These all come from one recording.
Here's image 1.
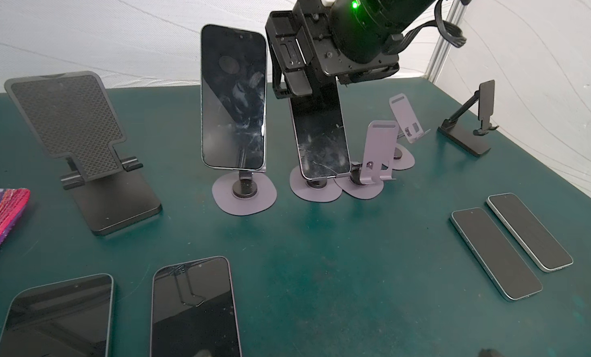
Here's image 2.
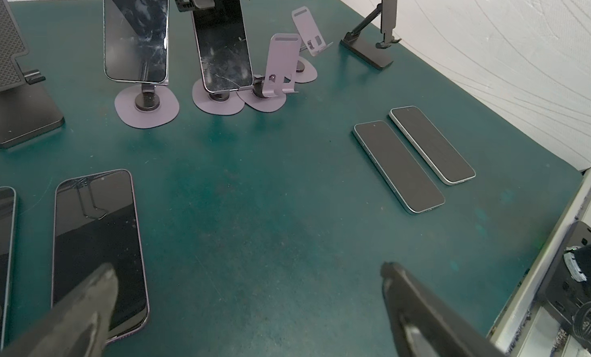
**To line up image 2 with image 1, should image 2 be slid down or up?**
down

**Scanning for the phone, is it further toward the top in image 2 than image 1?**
yes

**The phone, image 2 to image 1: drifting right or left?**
right

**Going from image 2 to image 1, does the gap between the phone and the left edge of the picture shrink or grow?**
grow

